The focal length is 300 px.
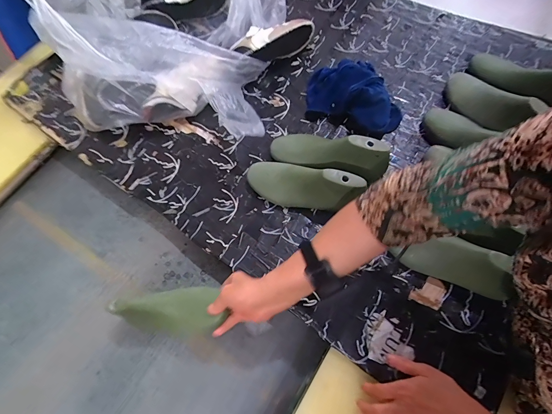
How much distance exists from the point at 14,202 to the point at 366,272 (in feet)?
2.565

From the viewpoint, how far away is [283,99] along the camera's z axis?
0.685m

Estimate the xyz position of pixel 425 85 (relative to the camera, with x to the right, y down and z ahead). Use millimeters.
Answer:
(325, -266, 659)

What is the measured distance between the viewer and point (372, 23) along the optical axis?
74.6cm

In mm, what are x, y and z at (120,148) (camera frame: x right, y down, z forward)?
(-341, -128, 665)

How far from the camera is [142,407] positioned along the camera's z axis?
53.4 centimetres

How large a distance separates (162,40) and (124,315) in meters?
0.515

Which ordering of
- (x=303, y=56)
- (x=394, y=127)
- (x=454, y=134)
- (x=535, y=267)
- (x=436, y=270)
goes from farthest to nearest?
(x=303, y=56) → (x=394, y=127) → (x=454, y=134) → (x=436, y=270) → (x=535, y=267)

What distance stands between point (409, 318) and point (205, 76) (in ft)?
1.959

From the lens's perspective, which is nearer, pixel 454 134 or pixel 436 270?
pixel 436 270

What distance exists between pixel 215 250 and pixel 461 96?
1.861 ft

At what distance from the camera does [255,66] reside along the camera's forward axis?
2.148 ft

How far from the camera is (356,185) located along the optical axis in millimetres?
492

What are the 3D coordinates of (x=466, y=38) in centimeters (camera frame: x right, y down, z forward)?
(42.2, -37.3, 67.1)

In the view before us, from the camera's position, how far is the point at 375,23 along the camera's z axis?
29.29 inches

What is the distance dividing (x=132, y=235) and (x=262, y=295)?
0.378 meters

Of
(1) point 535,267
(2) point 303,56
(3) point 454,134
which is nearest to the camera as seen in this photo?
(1) point 535,267

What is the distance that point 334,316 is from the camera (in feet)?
1.639

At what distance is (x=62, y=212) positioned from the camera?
2.202 ft

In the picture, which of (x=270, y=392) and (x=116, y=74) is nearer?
(x=270, y=392)

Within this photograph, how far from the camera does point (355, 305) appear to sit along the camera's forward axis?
50.4cm

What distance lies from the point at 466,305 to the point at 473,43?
55.5 centimetres
